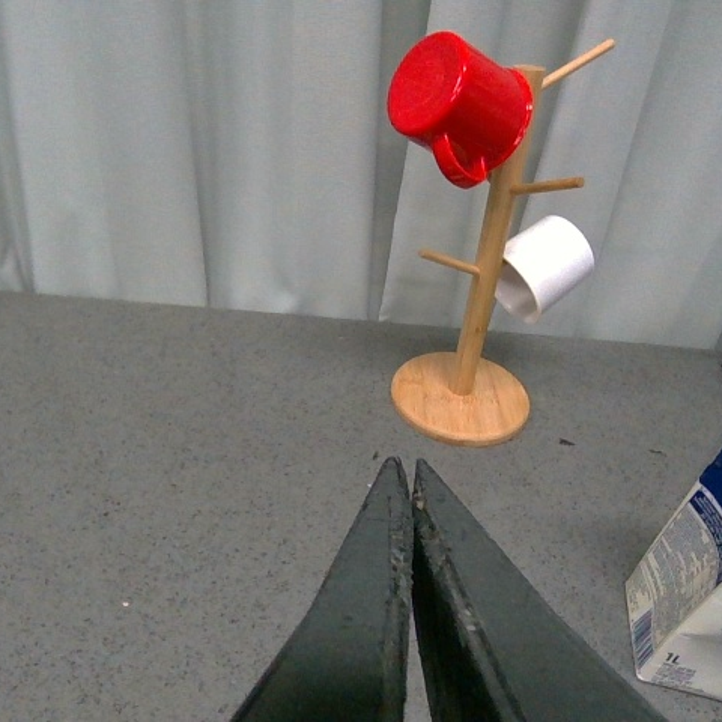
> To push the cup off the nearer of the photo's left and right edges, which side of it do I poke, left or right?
Left
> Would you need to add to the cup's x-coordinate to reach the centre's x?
No
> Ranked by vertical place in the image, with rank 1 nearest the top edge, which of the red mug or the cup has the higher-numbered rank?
The cup
